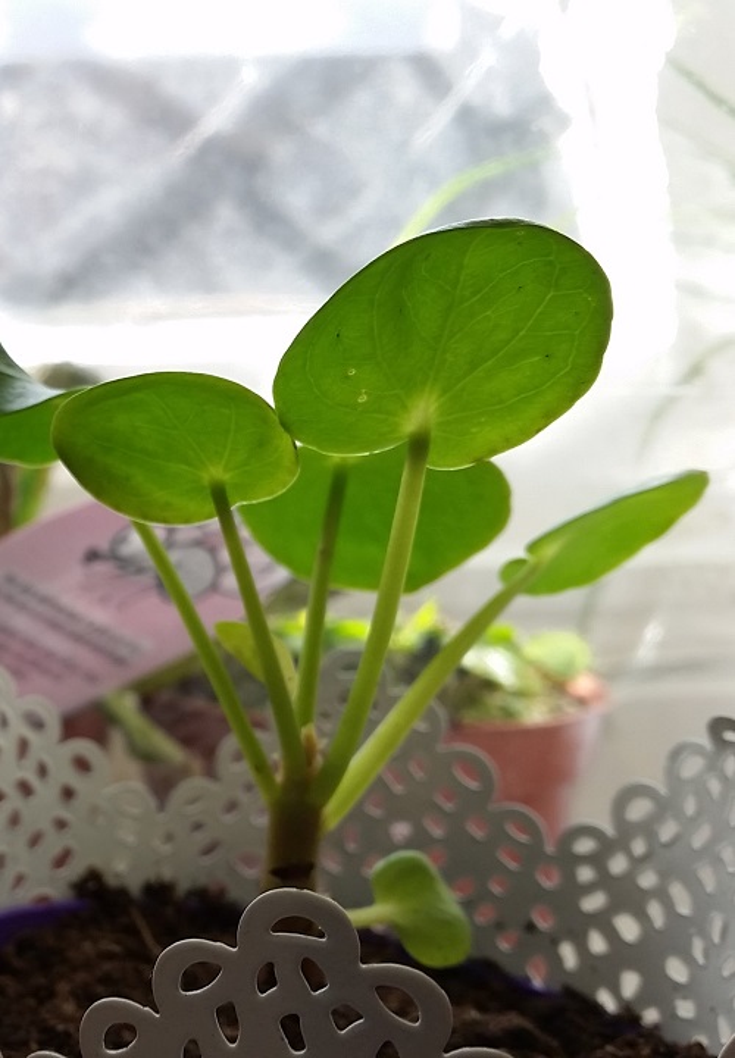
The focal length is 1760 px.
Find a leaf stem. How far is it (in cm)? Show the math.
Position in the image: (378, 622)
Opposite edges: (325, 801), (428, 437)
Size in pixels = √((428 − 325)² + (801 − 437)²) = 378 px
Actual size ≈ 5.4 cm
Depth = focal length × actual size ÷ size in pixels = 1760 × 5.4 ÷ 378 = 25.1 cm
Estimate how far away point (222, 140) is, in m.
0.370
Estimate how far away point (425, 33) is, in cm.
35.6
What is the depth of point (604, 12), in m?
0.343
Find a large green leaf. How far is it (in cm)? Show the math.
Position in the image: (450, 344)
Opposite edges: (277, 409), (609, 288)
Size in pixels = √((609 − 277)² + (409 − 288)²) = 353 px
Actual size ≈ 4.7 cm
Depth = focal length × actual size ÷ size in pixels = 1760 × 4.7 ÷ 353 = 23.4 cm
